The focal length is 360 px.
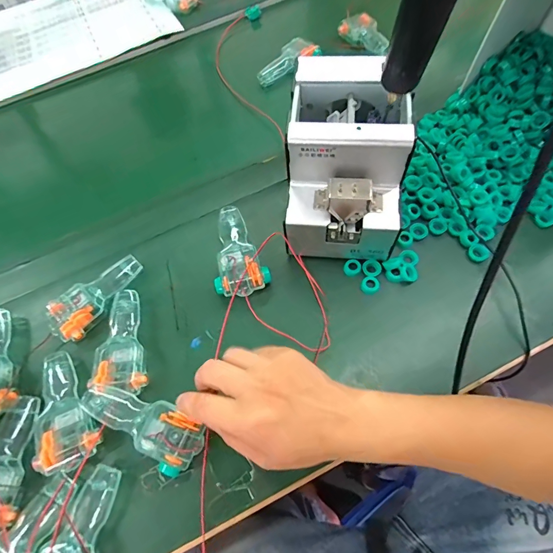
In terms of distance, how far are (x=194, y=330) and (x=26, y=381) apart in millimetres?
203

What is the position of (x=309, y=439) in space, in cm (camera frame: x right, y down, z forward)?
(2.5, 12.4, 27.0)

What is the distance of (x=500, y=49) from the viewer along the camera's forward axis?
0.50 meters

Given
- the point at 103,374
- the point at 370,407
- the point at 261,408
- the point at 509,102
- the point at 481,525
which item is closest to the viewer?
the point at 261,408

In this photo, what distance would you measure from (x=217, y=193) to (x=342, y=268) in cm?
49.9

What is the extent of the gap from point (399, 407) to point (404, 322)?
0.14 m

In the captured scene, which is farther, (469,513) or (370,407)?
(469,513)

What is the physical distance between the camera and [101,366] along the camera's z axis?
0.39 meters

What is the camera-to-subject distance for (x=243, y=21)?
78.0 centimetres

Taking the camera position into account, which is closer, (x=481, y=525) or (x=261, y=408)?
(x=261, y=408)

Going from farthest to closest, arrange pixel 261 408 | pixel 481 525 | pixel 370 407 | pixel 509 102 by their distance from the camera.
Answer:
pixel 509 102, pixel 481 525, pixel 370 407, pixel 261 408

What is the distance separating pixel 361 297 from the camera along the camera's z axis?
1.431ft

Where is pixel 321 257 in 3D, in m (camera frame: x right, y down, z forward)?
(0.057, -0.024, 0.453)

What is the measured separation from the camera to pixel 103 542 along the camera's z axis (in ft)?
1.13

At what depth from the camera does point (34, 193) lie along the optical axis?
123.1 cm

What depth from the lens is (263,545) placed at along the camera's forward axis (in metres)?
0.46

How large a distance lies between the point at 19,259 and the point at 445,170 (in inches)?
51.92

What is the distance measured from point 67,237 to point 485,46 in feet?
4.57

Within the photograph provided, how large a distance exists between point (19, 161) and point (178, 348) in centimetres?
113.0

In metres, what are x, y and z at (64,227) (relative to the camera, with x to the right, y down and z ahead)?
(-0.800, -0.184, 1.348)

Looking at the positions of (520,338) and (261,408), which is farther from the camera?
(520,338)

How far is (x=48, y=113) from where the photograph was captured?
1193mm

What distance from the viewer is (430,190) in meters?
0.47
